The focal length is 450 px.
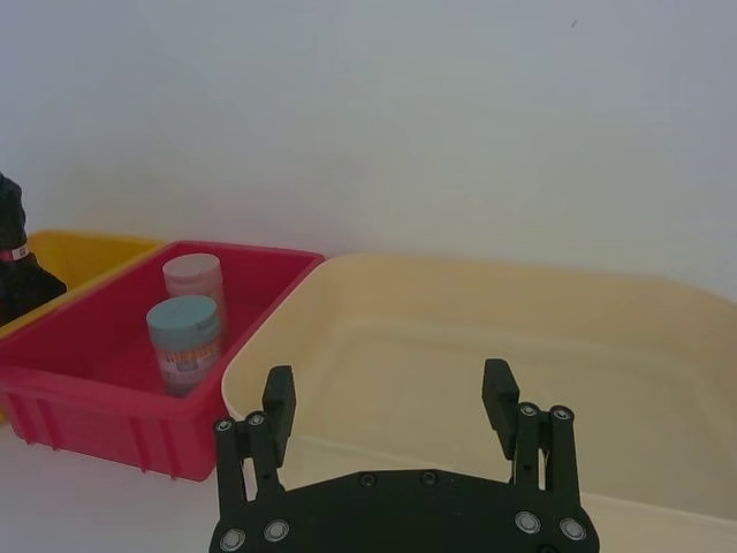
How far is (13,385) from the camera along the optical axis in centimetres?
28.4

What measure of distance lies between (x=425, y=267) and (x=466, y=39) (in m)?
0.195

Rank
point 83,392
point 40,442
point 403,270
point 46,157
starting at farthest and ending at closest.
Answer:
point 46,157
point 403,270
point 40,442
point 83,392

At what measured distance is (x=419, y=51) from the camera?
368mm

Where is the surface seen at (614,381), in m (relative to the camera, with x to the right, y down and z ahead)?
(0.205, 0.089, 0.378)

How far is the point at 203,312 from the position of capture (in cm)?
33.0

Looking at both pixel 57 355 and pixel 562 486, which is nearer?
pixel 562 486

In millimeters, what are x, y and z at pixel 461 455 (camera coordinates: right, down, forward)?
(65, 129, 324)

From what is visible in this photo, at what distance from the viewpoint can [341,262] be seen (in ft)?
1.445

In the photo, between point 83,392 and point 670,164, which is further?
point 670,164

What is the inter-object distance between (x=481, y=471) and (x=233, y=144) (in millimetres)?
368

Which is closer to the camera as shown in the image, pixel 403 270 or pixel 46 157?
pixel 403 270

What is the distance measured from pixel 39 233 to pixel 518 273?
21.17 inches

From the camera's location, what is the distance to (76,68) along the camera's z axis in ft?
1.509

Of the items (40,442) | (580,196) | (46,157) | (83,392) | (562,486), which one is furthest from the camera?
(46,157)

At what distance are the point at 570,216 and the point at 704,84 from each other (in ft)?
0.422

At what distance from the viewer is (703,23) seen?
313 millimetres

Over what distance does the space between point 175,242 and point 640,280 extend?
0.463 meters

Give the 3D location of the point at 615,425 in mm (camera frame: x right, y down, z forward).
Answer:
(184, 112, 337)

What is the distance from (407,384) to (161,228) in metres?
0.332

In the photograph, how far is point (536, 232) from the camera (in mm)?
403

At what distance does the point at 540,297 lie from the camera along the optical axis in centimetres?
41.1

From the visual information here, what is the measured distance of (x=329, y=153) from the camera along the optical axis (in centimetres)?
42.6
